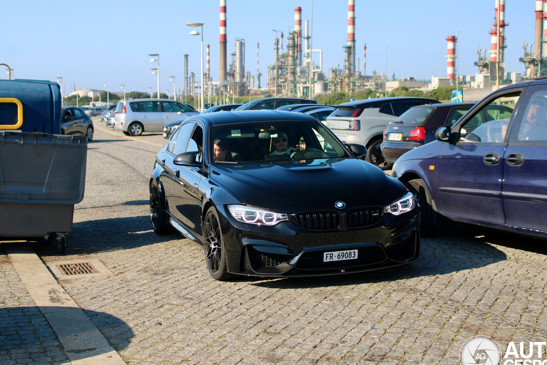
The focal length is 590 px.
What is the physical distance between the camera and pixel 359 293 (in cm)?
477

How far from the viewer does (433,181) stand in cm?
669

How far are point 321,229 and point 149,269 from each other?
204cm

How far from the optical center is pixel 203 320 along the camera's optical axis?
4282 millimetres

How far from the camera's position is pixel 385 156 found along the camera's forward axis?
12402 millimetres

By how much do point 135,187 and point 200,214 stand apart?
23.4ft

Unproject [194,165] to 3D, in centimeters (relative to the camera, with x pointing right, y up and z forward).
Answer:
(-80, 17, 602)

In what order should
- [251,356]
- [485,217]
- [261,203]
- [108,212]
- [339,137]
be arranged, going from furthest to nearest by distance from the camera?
1. [339,137]
2. [108,212]
3. [485,217]
4. [261,203]
5. [251,356]

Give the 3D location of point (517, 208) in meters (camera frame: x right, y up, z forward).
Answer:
(2.27, -0.24, 5.52)

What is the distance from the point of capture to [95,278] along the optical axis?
18.6 ft

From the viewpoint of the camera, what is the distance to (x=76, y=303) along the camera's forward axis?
485 centimetres

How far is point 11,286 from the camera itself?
5.29 metres

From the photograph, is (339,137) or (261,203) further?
(339,137)

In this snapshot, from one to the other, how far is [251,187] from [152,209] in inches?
131

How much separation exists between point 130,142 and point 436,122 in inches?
698

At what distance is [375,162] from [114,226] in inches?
301

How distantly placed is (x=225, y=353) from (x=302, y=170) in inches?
87.4

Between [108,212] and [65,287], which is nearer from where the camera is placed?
[65,287]

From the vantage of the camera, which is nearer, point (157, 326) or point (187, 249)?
point (157, 326)

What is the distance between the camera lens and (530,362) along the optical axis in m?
3.36

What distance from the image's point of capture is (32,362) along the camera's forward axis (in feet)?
11.8

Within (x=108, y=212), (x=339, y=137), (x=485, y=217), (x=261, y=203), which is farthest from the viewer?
(x=339, y=137)

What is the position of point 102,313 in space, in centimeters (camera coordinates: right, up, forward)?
(-131, -100, 455)
